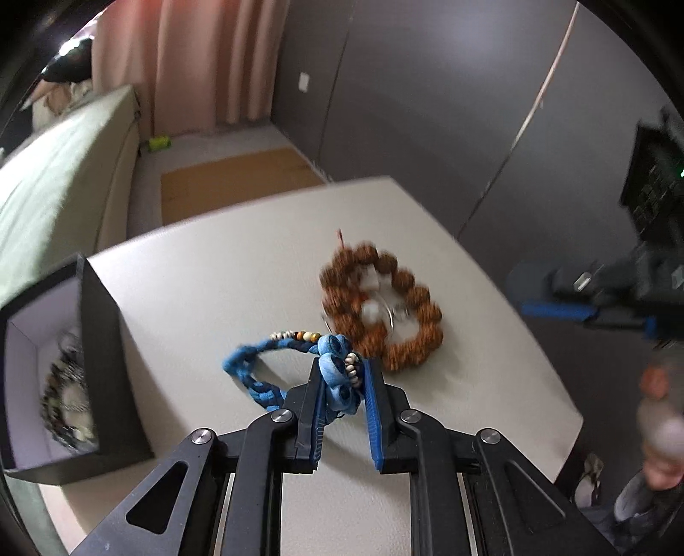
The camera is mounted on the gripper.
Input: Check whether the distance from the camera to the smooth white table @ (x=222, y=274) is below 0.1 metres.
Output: no
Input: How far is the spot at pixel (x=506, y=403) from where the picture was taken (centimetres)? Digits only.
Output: 16.7
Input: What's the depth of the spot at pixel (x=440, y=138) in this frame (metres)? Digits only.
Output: 0.549
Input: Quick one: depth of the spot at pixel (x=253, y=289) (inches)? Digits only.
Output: 7.0
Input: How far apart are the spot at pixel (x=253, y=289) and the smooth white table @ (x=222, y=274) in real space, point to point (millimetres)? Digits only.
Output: 28
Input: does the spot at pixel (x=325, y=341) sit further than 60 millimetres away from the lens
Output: yes
